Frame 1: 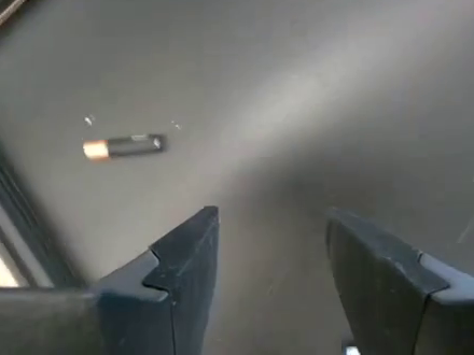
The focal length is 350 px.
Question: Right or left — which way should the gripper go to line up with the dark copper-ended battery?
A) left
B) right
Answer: A

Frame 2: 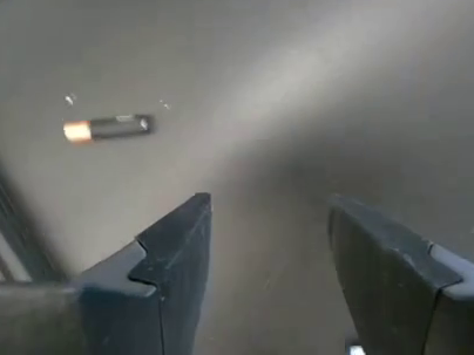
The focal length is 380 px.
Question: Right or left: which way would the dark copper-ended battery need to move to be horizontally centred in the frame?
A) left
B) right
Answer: B

